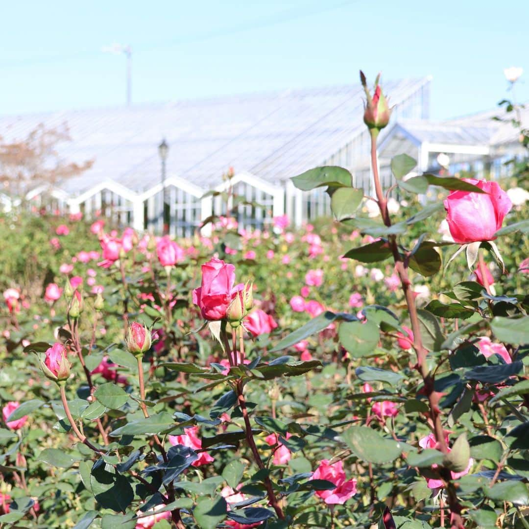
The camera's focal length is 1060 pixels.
How much is the width of the pink rose @ column 476, row 211? I need it in cm.

~6.6 centimetres.

Is the distant pink flower @ column 337, row 480's width under 4 centimetres?

No.

If I'm looking through this camera, how far away is the distant pink flower @ column 337, row 480? I need it in cm.

~142.8 centimetres.

Edge to edge, how wide is the thorny stem @ column 73, row 421? I need it in cm.

~0.6 centimetres.

In the real world, how long is the green leaf @ column 310, row 328? I need it in cm.

~8.1 centimetres.

How far away from the viewer does the pink rose @ column 476, row 211 sit? I need it in cm.

~103.7 centimetres.

